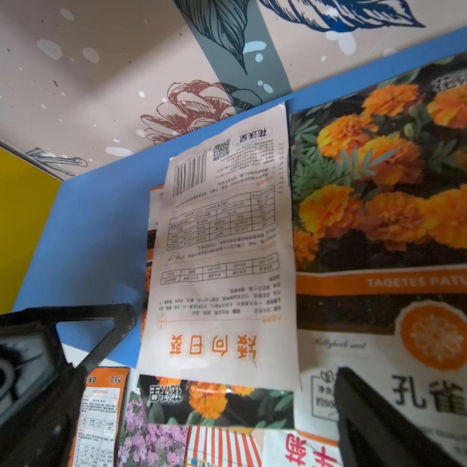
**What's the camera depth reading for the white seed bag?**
Approximately 176 mm.

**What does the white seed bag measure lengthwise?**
My estimate is 171 mm.

